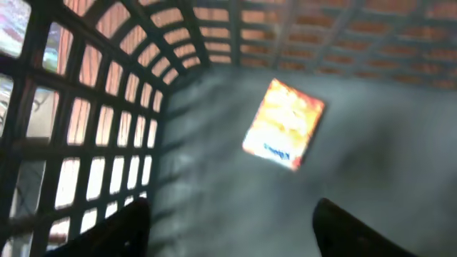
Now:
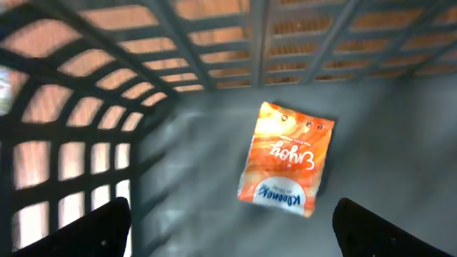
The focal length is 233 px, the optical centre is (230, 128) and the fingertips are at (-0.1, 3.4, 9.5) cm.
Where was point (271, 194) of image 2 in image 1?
[269, 148]
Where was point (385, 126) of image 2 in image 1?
[364, 114]
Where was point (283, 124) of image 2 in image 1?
[286, 97]
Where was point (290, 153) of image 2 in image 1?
[289, 120]
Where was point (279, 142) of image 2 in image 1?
[282, 110]
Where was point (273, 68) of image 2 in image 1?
[287, 53]
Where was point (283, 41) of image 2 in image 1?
[299, 31]
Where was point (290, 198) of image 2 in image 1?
[283, 154]
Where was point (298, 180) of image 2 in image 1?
[291, 141]
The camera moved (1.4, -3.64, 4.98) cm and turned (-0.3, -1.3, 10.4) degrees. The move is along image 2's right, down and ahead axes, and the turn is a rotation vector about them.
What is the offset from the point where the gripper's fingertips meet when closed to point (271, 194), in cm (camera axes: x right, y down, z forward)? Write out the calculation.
Same point in image 1: (269, 148)
Lens distortion: small
Without the rotation = (269, 148) rotated by (0.3, 1.3, -10.4) degrees = (277, 139)
Parallax in y = 139 − 194 = -55 px
Pixels from centre = 139 − 128 = 11 px
Depth = (focal length × move down − pixels from centre × move ahead) / parallax = (233 × (-3.64) − 11 × 4.98) / (-55) = (-848.12 − 54.78) / (-55) = -902.9 / (-55) = 16.4 cm
Right of the camera = (x − centre x) × depth / focal length = (271 − 230) × 16.4 / 233 = 2.9 cm
Down from the camera = (y − centre y) × depth / focal length = (194 − 128) × 16.4 / 233 = 4.6 cm
Offset = (right, down, depth) − fingertips = (2.9, 4.6, 16.4) − (-0.1, 3.4, 9.5) = (3.0, 1.2, 6.9) cm
Between the fingers? no
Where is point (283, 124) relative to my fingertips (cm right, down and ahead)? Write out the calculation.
Same point in image 1: (286, 97)
Lens distortion: small
Without the rotation = (286, 97) rotated by (0.3, 1.3, -10.4) degrees = (285, 85)
Parallax in y = 85 − 124 = -39 px
Pixels from centre = 85 − 128 = -43 px
Depth = (focal length × move down − pixels from centre × move ahead) / parallax = (233 × (-3.64) − (-43) × 4.98) / (-39) = (-848.12 − (-214.14)) / (-39) = -633.98 / (-39) = 16.3 cm
Right of the camera = (x − centre x) × depth / focal length = (283 − 230) × 16.3 / 233 = 3.7 cm
Down from the camera = (y − centre y) × depth / focal length = (124 − 128) × 16.3 / 233 = -0.3 cm
Offset = (right, down, depth) − fingertips = (3.7, -0.3, 16.3) − (-0.1, 3.4, 9.5) = (3.8, -3.7, 6.8) cm
Between the fingers? no
